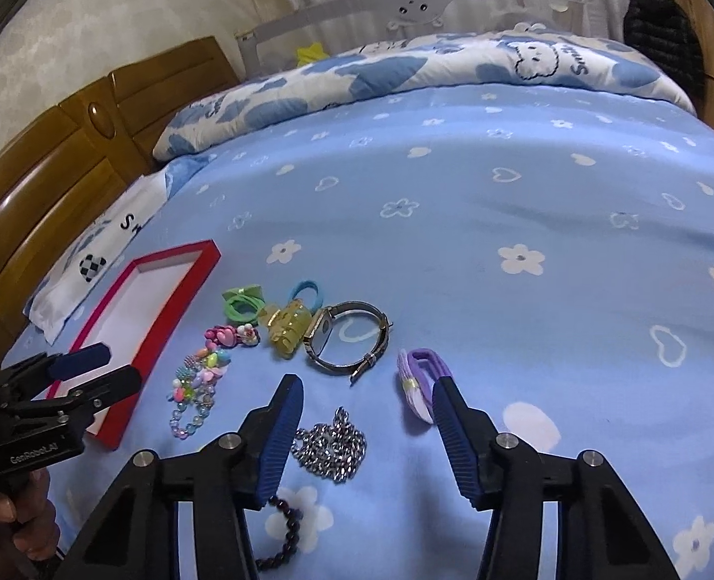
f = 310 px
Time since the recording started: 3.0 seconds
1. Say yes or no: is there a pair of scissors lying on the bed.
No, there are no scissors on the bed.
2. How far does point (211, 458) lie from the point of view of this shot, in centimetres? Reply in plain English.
That's 6.6 centimeters.
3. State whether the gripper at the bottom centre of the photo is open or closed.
The gripper is open.
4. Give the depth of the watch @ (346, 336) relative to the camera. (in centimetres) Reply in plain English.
Depth: 23.1 centimeters.
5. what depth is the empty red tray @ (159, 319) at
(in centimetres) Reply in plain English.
The empty red tray @ (159, 319) sits about 28.2 centimeters away.
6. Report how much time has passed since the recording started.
3.0 seconds
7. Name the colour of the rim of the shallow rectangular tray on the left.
Red
